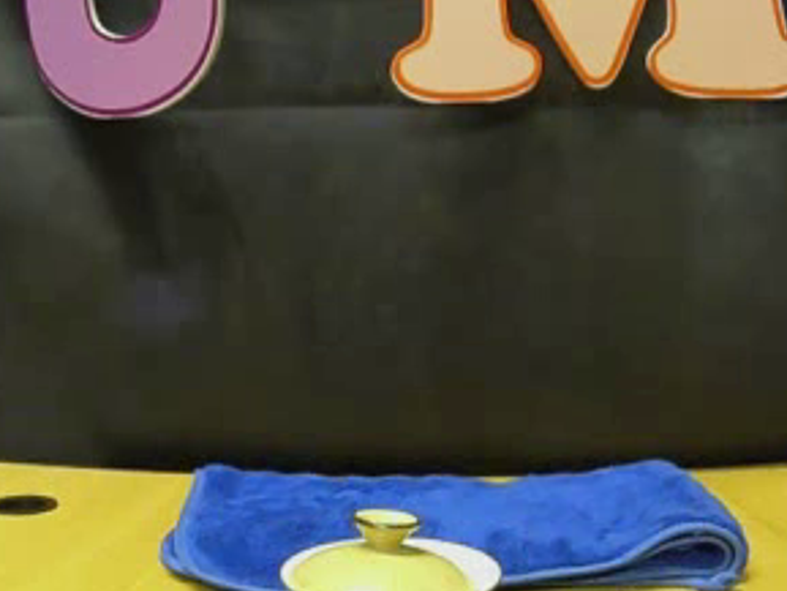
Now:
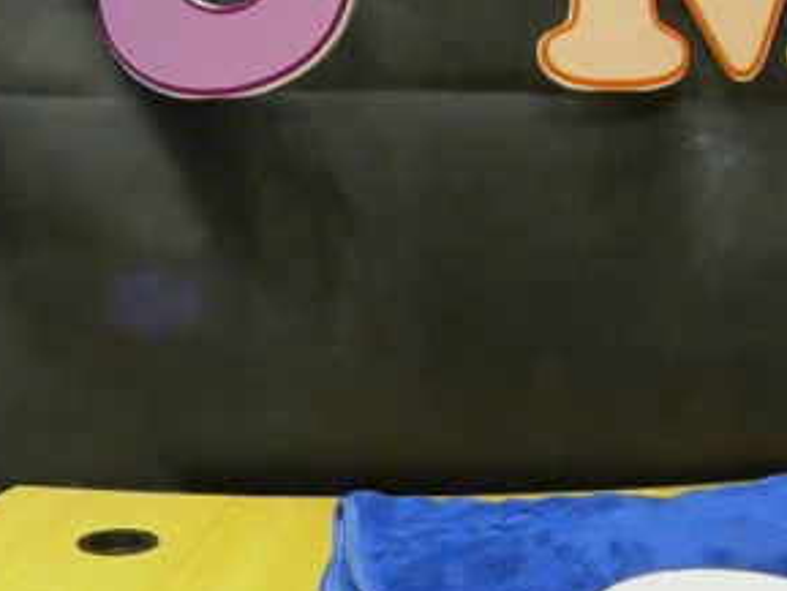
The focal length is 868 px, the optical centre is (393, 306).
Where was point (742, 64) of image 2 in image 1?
[597, 72]
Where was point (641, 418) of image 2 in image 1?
[504, 406]
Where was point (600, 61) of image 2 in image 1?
[450, 75]
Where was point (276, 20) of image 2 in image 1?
[161, 47]
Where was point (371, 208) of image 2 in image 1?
[252, 214]
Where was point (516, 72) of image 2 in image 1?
[380, 87]
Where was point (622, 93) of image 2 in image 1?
[474, 104]
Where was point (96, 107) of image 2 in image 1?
[27, 126]
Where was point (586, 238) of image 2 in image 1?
[448, 238]
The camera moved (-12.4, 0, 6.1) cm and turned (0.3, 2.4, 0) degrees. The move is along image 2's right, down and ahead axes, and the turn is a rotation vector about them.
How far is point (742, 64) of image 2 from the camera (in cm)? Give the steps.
Match in image 1: (597, 72)
Lens distortion: too large to triangulate
Depth by eye ≈ 59.2 cm
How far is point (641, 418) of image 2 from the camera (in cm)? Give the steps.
Match in image 1: (504, 406)
Lens distortion: too large to triangulate
Depth by eye ≈ 62.3 cm
